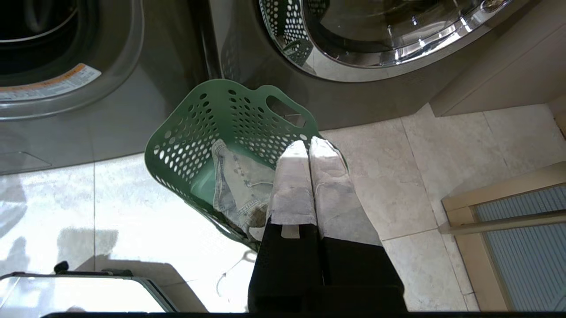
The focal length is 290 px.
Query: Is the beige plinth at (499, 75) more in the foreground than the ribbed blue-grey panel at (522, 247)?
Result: No
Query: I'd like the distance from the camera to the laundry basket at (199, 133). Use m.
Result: 0.727 m
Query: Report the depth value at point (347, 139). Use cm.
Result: 96.3 cm
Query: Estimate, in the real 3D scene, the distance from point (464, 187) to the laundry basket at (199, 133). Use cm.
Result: 85.7 cm
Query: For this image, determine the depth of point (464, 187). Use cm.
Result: 94.0 cm
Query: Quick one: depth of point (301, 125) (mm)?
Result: 655 mm
